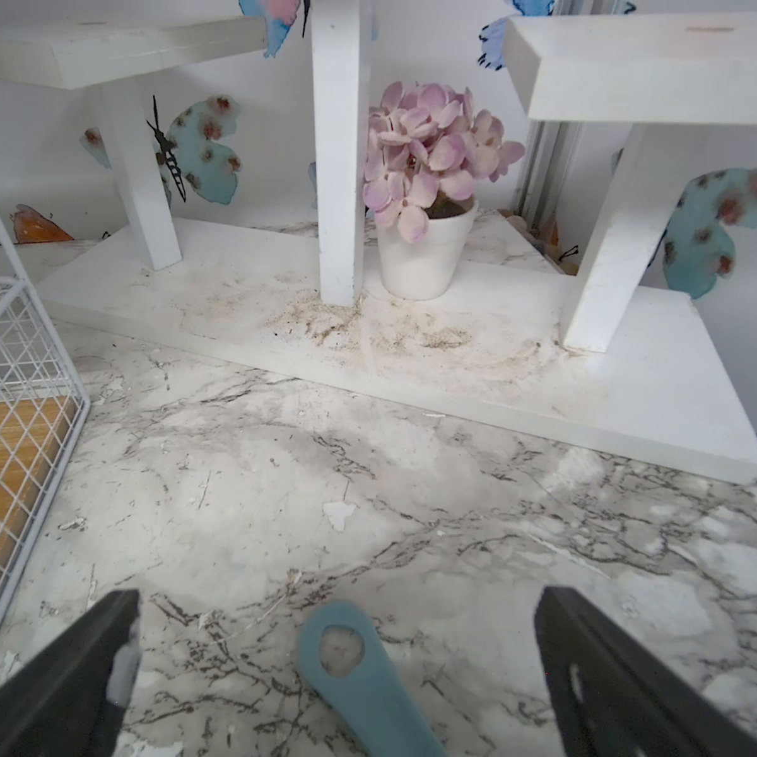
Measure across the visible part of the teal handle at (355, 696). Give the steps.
Physical size ≈ 2.5 cm
Edge pixels: (333, 709), (397, 673)
Size in pixels = √((397 − 333)² + (709 − 673)²) = 73 px
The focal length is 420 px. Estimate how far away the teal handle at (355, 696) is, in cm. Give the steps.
Depth = focal length × physical size / size in pixels = 420 × 2.5 / 73 = 14.4 cm
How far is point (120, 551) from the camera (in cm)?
19.1
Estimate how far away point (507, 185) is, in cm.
44.4
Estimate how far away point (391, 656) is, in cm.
16.0
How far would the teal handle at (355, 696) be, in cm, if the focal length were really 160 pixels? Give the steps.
Depth = focal length × physical size / size in pixels = 160 × 2.5 / 73 = 5.5 cm
